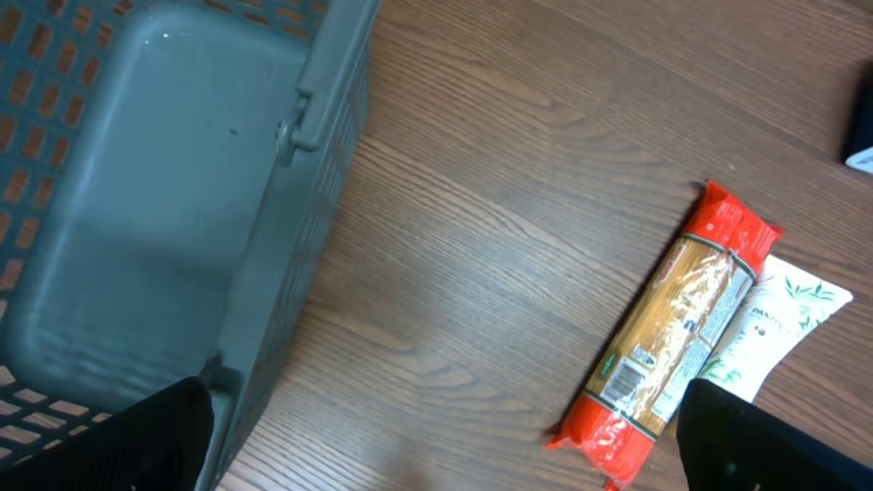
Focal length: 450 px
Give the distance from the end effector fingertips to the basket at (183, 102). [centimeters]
About 43.3 cm
